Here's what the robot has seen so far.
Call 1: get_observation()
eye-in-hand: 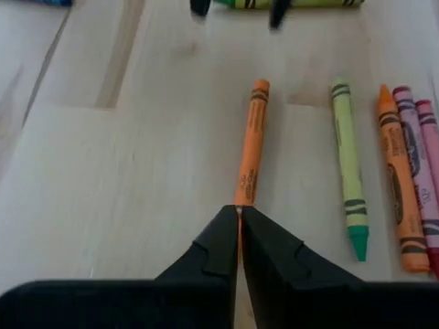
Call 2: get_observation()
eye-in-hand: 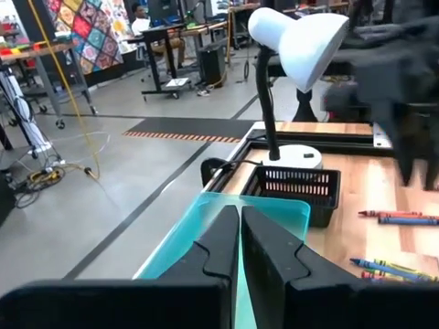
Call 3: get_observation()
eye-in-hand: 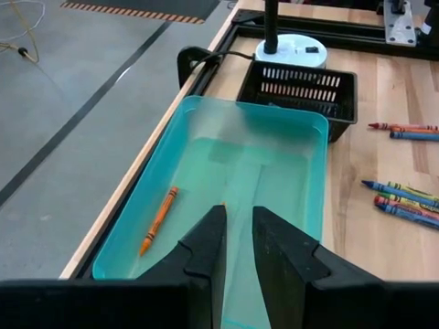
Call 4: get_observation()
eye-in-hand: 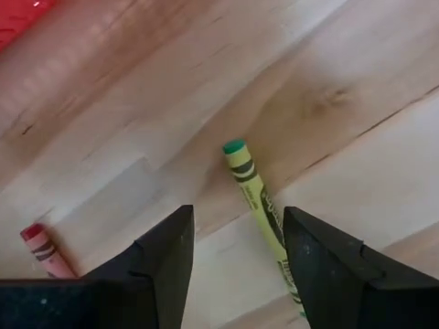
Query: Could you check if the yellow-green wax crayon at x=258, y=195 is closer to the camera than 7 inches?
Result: Yep
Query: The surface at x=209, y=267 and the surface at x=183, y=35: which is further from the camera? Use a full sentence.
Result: Of the surface at x=209, y=267 and the surface at x=183, y=35, the one sitting further away is the surface at x=209, y=267.
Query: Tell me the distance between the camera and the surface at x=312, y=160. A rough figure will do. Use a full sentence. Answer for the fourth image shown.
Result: In camera coordinates, the surface at x=312, y=160 has a depth of 4 inches.
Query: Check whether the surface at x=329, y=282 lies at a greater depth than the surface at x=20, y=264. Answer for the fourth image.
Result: Nope
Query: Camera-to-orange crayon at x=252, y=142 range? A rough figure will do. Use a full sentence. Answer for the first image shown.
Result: In camera coordinates, the orange crayon at x=252, y=142 has a depth of 5 inches.
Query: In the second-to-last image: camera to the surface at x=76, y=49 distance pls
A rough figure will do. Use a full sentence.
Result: The camera sees the surface at x=76, y=49 at a depth of 90 inches.
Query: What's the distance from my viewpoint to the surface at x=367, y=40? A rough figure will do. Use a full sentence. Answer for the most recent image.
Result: In camera coordinates, the surface at x=367, y=40 has a depth of 4 inches.
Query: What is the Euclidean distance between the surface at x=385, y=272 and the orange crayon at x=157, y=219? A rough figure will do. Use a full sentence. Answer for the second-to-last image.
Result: The Euclidean distance from the surface at x=385, y=272 to the orange crayon at x=157, y=219 measures 10 inches.
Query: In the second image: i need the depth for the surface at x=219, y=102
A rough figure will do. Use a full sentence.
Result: The camera is separated from the surface at x=219, y=102 by 153 inches.
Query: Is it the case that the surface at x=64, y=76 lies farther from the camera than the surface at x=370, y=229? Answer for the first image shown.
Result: Yep
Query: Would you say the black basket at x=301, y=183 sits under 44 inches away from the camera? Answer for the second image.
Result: Yep
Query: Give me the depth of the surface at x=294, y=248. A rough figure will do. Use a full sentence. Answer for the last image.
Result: The camera's distance to the surface at x=294, y=248 comes out to 4 inches.
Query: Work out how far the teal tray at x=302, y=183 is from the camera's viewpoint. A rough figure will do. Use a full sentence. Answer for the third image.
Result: The teal tray at x=302, y=183 has a depth from the camera of 15 inches.
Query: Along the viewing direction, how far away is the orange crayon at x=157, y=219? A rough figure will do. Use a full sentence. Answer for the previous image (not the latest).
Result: The range from the camera to the orange crayon at x=157, y=219 is 13 inches.
